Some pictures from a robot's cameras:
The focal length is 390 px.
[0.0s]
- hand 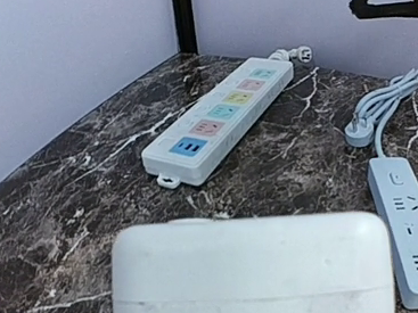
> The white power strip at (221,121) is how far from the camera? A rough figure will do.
19 inches.
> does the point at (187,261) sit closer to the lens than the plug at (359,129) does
Yes.
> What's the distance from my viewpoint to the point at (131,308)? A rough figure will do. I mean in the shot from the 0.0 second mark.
3 inches.
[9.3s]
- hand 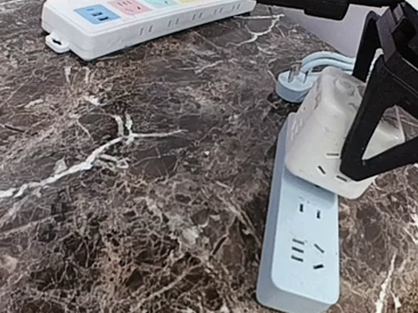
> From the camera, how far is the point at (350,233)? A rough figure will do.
11 inches.
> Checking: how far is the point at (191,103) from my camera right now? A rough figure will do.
13 inches.
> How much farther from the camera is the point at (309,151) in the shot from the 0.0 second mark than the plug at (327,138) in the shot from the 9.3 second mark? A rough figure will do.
9 inches.
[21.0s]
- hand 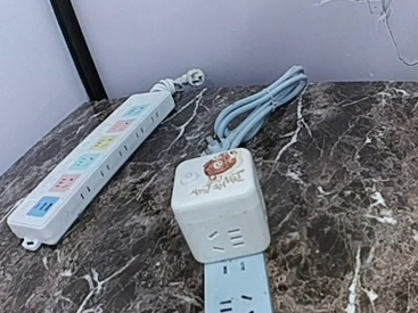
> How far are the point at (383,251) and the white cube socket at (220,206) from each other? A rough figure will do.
5 inches.
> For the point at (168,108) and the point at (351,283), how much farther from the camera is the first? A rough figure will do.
13 inches.
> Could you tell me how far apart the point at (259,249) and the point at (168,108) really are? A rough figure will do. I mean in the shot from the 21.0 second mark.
14 inches.
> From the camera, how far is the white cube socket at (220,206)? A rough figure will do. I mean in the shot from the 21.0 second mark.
10 inches.
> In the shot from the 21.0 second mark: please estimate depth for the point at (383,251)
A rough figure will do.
11 inches.
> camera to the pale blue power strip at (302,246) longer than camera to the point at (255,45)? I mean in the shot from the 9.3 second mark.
No.
